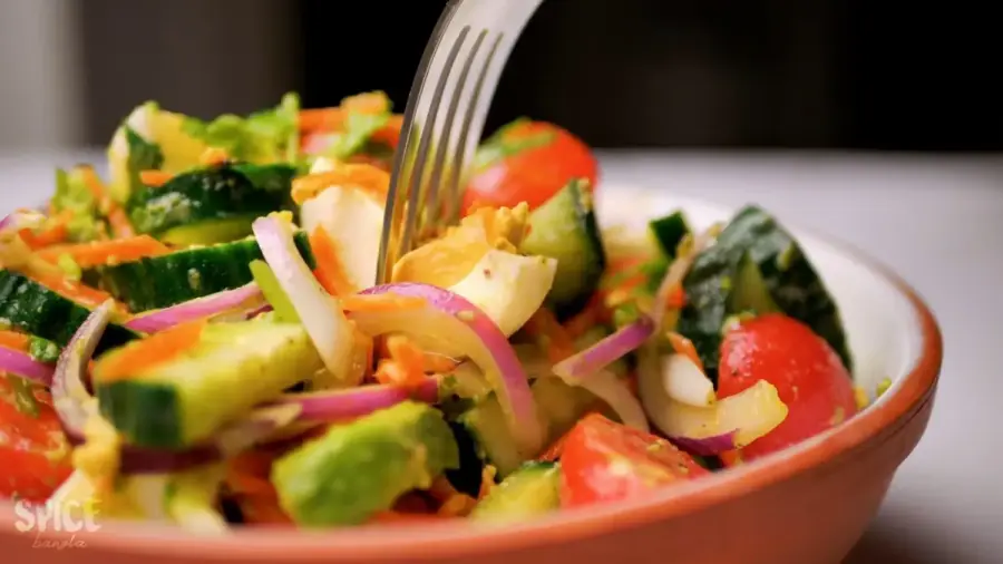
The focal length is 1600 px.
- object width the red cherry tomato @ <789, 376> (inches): 1.1
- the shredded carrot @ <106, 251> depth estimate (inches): 13.2
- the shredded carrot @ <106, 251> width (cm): 0.5
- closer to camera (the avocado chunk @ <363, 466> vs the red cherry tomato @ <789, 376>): avocado chunk
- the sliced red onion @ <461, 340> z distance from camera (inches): 11.9
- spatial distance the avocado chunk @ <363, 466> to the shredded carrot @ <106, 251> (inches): 3.8
